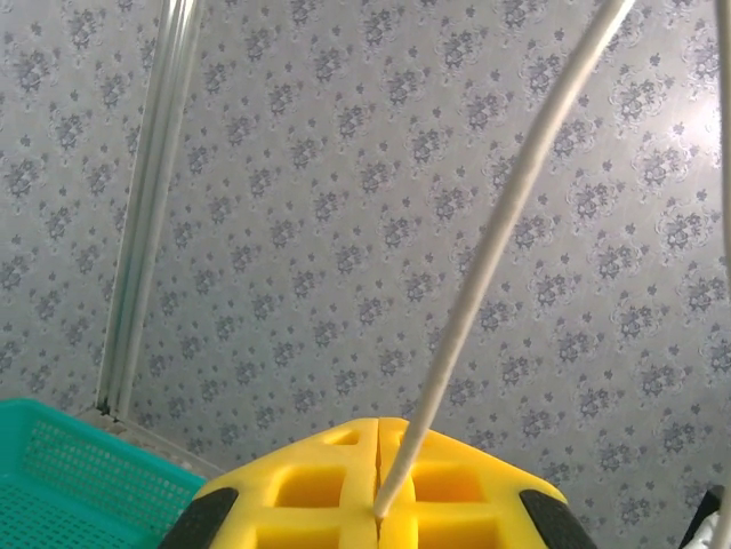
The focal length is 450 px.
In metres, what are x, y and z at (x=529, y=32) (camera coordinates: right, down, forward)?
(0.201, -0.308, 0.564)

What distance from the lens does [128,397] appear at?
2.821 ft

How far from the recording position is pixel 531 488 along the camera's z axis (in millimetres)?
63

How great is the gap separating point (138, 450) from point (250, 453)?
0.767 feet

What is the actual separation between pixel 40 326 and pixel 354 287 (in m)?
0.473

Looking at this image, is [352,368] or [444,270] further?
[352,368]

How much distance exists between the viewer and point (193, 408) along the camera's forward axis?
32.57 inches

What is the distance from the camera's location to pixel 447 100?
60.8 centimetres

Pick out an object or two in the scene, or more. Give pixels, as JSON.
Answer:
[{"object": "white cable", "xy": [503, 229]}]

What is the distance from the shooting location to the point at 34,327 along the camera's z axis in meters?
0.655

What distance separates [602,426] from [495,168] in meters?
0.394

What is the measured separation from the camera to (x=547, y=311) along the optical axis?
62.5 cm

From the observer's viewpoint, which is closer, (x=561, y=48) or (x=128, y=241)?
(x=561, y=48)

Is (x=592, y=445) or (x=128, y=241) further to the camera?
(x=128, y=241)

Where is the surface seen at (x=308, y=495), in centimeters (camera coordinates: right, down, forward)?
(-1.0, 3.6, 7.3)

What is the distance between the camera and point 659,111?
1.781 ft

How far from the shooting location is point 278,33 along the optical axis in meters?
0.652

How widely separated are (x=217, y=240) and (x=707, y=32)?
722mm
